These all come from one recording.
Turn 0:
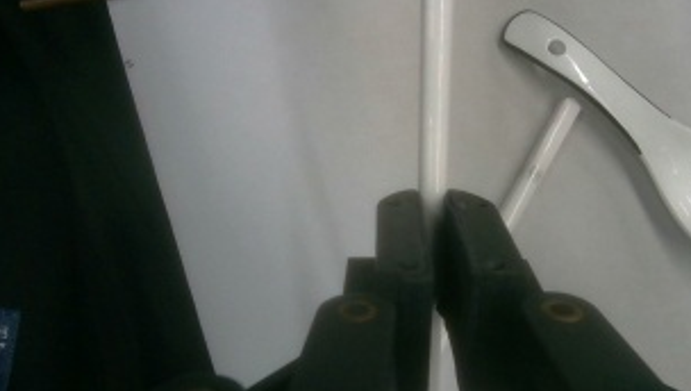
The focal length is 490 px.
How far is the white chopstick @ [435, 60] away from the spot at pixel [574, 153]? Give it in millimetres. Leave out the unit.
114
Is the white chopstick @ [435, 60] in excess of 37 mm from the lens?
Yes.
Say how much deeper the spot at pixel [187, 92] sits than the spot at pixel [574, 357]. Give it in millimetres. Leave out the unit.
123
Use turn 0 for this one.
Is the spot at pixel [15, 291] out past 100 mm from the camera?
Yes.
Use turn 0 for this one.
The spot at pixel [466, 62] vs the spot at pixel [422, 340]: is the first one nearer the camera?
No.
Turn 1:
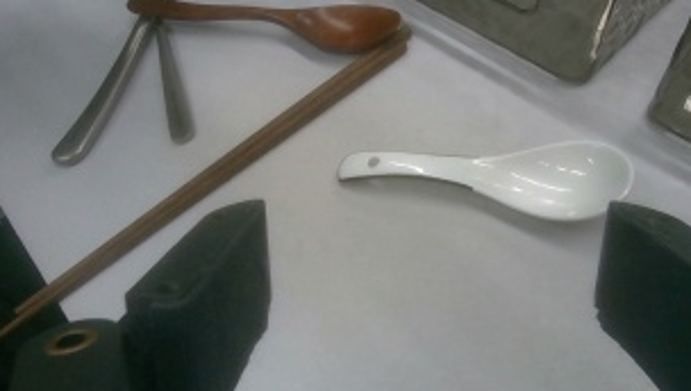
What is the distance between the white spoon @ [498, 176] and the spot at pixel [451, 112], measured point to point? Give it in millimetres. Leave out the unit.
55
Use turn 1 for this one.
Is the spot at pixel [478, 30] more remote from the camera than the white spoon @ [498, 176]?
Yes.
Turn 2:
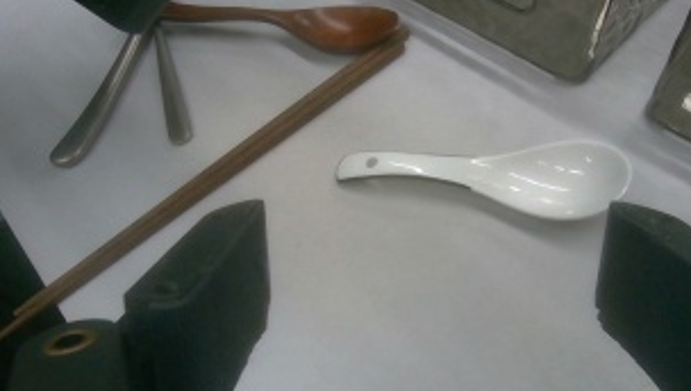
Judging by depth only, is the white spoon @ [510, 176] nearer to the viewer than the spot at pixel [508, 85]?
Yes.
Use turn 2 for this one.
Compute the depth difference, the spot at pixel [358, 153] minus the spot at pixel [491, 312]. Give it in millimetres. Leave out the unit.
46
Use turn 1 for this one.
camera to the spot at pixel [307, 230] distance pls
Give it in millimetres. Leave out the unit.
239
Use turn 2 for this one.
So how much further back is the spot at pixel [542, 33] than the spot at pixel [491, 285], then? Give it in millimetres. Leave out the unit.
40
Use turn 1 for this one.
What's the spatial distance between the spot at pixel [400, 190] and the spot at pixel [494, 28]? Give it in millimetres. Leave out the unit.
112
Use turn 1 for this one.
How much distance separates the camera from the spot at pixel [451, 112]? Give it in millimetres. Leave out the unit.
262
